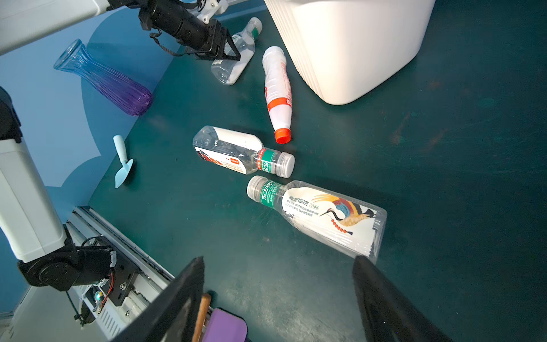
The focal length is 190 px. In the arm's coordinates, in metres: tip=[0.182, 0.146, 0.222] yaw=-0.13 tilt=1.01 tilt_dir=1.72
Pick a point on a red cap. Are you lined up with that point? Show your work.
Red cap: at (283, 132)
Spot straight below the gripper: (333, 266)
Error right in the picture: about -0.056 m
Error up in the picture: about 0.208 m
Picture right, in the arm's axes = (cos(yaw), sin(yaw)) = (cos(-0.13), sin(-0.13)) = (0.992, -0.130)
Picture up, in the arm's axes = (-sin(yaw), cos(yaw)) = (0.130, 0.992)
Move = error right * picture right + error up * picture up = -0.056 * (0.992, -0.130) + 0.208 * (0.130, 0.992) = (-0.029, 0.214) m
Goal = tip + move = (0.182, 0.146) + (-0.029, 0.214) = (0.153, 0.360) m
Length of the move = sqrt((-0.029)^2 + 0.214^2) = 0.216 m
Lined up (within 0.02 m)? 0.216 >= 0.02, so no
